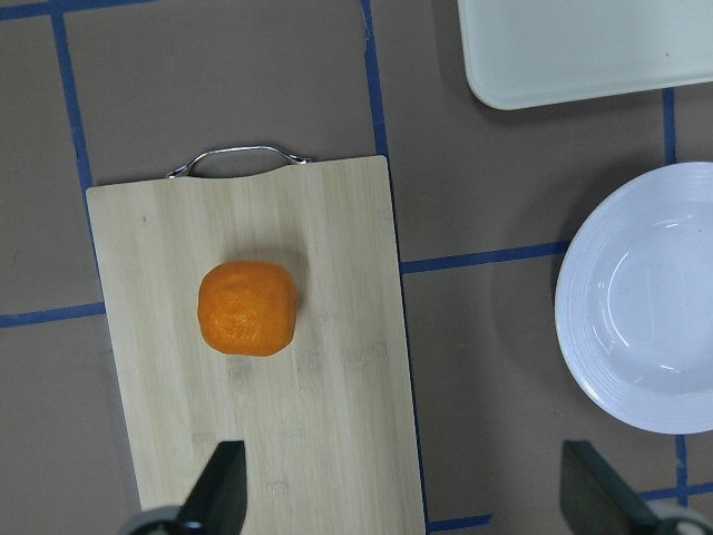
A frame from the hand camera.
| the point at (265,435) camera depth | 44.2 cm |
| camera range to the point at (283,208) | 41.8 cm |
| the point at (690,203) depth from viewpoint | 41.7 cm |
